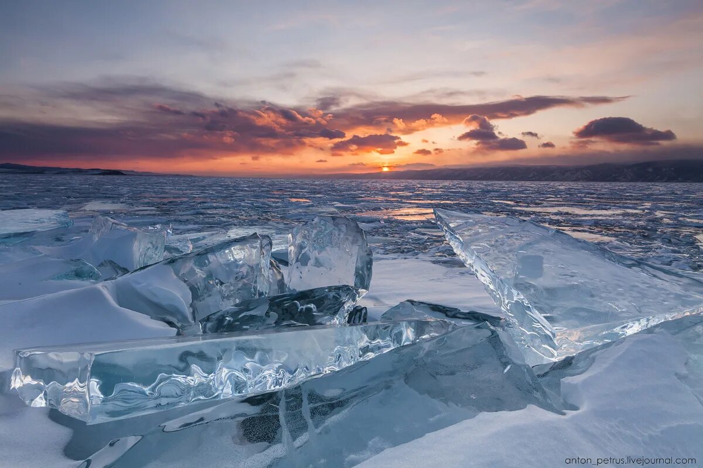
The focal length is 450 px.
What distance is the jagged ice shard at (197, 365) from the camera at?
Around 1.214 meters.
